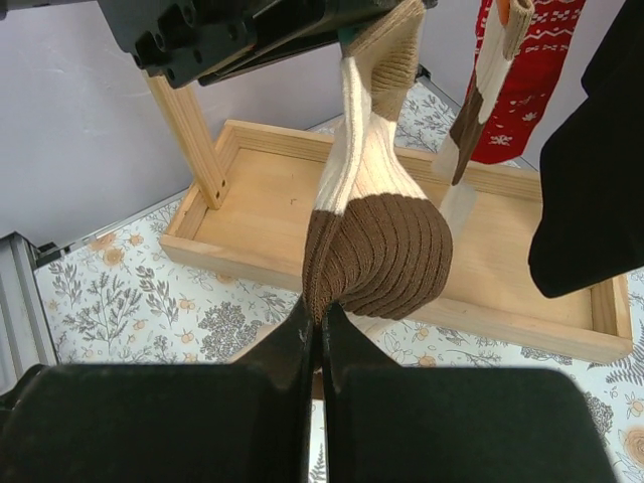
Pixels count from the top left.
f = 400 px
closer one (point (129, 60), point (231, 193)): point (129, 60)
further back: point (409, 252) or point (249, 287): point (249, 287)
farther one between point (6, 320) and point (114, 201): point (114, 201)
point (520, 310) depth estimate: 495 millimetres
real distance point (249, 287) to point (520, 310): 352 millimetres
